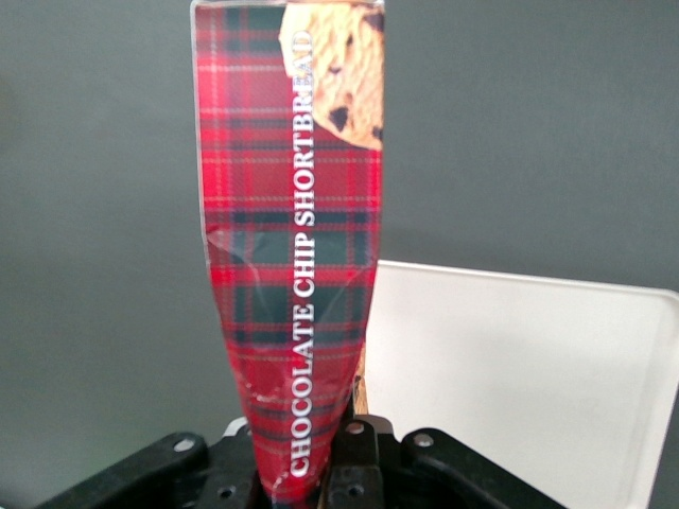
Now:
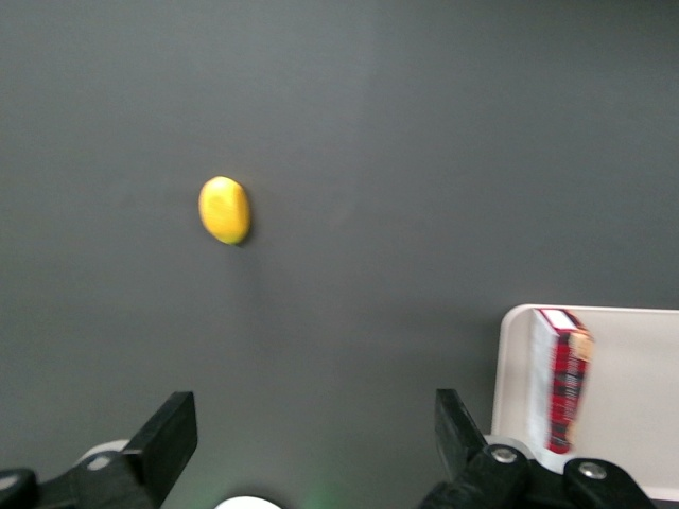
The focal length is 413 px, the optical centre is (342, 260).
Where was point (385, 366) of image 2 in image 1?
[176, 338]
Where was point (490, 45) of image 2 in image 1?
out of view
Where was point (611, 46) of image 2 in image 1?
out of view
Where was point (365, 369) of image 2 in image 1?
[150, 340]
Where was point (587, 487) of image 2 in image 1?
on the gripper
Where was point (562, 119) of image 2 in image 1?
[411, 31]
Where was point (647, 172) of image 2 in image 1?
[510, 114]
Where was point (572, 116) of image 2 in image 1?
[423, 29]
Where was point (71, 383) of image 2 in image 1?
out of view
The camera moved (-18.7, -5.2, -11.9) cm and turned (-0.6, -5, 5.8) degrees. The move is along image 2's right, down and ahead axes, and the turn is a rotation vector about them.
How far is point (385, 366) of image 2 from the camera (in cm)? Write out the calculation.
Same point in image 1: (176, 338)
Lens distortion: small
Without the rotation = (176, 338) rotated by (0.6, 5, -5.8) degrees = (225, 345)
Disparity in x = 225 - 385 = -160 px
Pixels from centre = 225 - 342 = -117 px
Depth = (focal length × move right - pixels from centre × move ahead) / disparity = (413 × (-18.7) - (-117) × (-11.9)) / (-160) = (-7723.1 - 1392.3) / (-160) = -9115.4 / (-160) = 57.0 cm
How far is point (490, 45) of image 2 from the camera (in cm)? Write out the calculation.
Same point in image 1: out of view, so can't triangulate
Depth ≈ 47.6 cm
